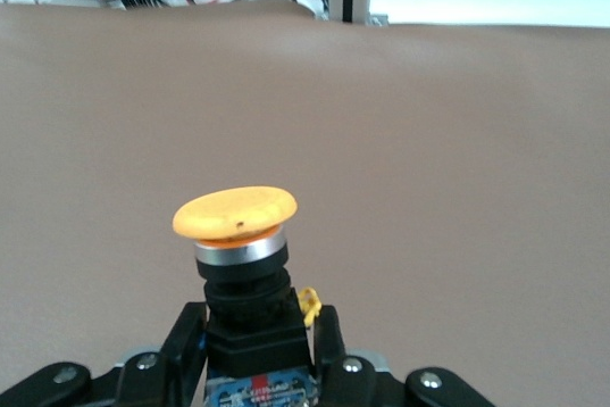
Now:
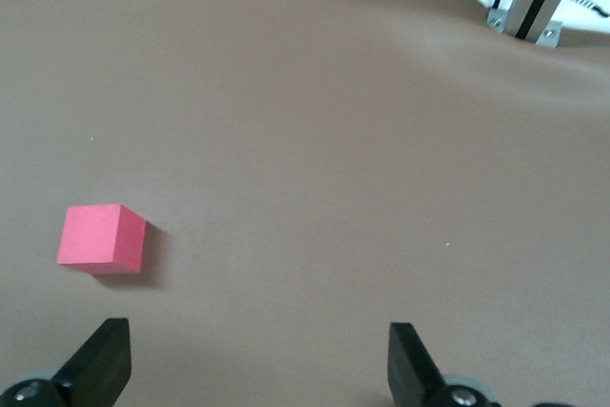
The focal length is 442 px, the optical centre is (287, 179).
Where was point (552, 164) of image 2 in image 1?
[402, 121]
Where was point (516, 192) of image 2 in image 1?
[364, 152]
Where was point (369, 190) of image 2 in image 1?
[177, 173]
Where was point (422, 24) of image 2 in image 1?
[248, 27]
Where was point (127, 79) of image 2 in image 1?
out of view
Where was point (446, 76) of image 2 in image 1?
[275, 63]
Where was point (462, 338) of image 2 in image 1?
hidden
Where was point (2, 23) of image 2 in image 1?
out of view
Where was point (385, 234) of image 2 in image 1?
hidden
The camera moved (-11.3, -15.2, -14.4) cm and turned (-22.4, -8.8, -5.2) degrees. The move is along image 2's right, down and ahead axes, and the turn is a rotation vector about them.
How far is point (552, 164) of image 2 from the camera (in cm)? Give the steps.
In image 1: (402, 121)
Lens distortion: small
Corrected for the turn = (402, 121) rotated by (22.4, 8.8, 5.2) degrees = (517, -68)
Disparity in y = -68 - 164 = -232 px
Pixels from centre = -68 - 179 = -247 px
Depth = (focal length * move down - pixels from centre * move ahead) / disparity = (442 * (-15.2) - (-247) * (-14.4)) / (-232) = (-6718.4 - 3556.8) / (-232) = -10275.2 / (-232) = 44.3 cm
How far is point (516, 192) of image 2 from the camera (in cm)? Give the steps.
In image 1: (364, 152)
Lens distortion: small
Corrected for the turn = (364, 152) rotated by (22.4, 8.8, 5.2) degrees = (461, -29)
Disparity in y = -29 - 192 = -221 px
Pixels from centre = -29 - 179 = -208 px
Depth = (focal length * move down - pixels from centre * move ahead) / disparity = (442 * (-15.2) - (-208) * (-14.4)) / (-221) = (-6718.4 - 2995.2) / (-221) = -9713.6 / (-221) = 44.0 cm
